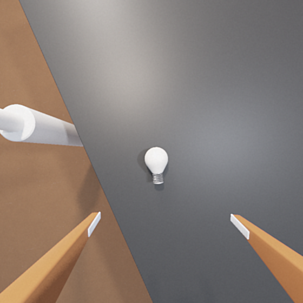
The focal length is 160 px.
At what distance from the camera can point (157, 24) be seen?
16.26 inches

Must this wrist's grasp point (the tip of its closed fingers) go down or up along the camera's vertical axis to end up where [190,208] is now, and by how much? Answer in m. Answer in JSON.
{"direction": "down", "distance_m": 0.110}

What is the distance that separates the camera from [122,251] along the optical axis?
1.254m

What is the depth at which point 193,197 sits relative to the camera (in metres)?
0.418

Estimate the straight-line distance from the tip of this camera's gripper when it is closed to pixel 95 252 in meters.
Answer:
1.448

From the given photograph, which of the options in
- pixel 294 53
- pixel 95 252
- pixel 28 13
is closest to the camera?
pixel 28 13

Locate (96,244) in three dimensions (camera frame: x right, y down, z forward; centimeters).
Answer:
(-44.4, 74.3, 124.6)

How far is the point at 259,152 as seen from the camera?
42.5 cm

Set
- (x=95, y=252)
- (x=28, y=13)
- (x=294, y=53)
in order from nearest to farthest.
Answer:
(x=28, y=13), (x=294, y=53), (x=95, y=252)

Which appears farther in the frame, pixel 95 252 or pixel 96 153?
pixel 95 252

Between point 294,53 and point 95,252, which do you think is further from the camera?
point 95,252

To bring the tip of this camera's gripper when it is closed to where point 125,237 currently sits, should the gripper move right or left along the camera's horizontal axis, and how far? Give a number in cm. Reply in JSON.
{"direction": "left", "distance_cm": 7.9}

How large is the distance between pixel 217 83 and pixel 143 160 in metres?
0.289

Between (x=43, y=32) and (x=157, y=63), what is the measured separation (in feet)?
0.992

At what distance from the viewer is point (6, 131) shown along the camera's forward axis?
0.379m

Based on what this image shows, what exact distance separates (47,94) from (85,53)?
106.6 cm

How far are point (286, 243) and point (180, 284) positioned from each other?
0.309 meters

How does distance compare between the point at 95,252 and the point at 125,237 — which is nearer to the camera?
the point at 125,237

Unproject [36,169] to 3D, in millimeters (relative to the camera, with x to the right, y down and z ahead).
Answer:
(-906, 139, 1226)

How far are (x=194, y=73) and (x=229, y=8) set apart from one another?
0.202 metres

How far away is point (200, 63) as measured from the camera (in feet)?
1.371

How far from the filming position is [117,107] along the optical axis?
409 millimetres

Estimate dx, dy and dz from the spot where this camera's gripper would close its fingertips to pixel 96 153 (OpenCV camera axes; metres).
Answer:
(-0.155, -0.038, 0.303)

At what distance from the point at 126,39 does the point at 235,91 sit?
32.1cm

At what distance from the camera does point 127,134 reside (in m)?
0.410

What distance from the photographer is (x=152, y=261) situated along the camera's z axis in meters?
0.414

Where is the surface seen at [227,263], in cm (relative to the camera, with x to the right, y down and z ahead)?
(20.5, 30.4, 42.2)
